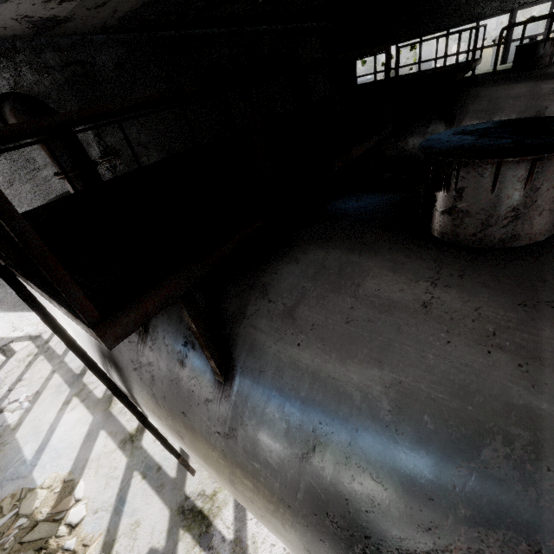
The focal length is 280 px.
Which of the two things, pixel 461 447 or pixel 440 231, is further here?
pixel 440 231

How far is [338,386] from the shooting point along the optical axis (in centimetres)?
149

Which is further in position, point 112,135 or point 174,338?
point 112,135

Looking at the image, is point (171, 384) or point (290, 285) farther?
point (171, 384)

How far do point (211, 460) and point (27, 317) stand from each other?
29.7 feet

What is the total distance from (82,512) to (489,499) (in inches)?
223

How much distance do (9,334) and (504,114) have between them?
13660mm

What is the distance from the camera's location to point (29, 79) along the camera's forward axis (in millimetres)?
7223

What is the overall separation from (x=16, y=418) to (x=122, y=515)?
392 centimetres

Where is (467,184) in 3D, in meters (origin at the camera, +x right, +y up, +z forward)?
(0.95, 0.46, 1.37)

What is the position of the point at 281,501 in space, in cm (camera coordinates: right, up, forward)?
(3, -140, 173)

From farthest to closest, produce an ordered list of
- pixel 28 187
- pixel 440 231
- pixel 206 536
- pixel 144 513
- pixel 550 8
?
1. pixel 550 8
2. pixel 28 187
3. pixel 144 513
4. pixel 206 536
5. pixel 440 231

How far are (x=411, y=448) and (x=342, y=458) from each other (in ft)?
1.19

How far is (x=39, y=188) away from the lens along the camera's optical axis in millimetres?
7797

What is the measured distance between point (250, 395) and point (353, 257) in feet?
3.67

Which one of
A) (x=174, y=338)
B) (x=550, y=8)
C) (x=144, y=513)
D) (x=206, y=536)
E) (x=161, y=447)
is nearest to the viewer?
(x=174, y=338)

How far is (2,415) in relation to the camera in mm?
6199

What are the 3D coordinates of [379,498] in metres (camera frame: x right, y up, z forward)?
(0.49, -1.05, 1.32)

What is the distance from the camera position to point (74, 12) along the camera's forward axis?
6.24 m

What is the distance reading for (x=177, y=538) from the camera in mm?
3756

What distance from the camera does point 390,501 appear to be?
1288 millimetres

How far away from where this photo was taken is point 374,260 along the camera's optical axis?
5.60 feet

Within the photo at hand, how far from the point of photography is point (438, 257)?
155 centimetres
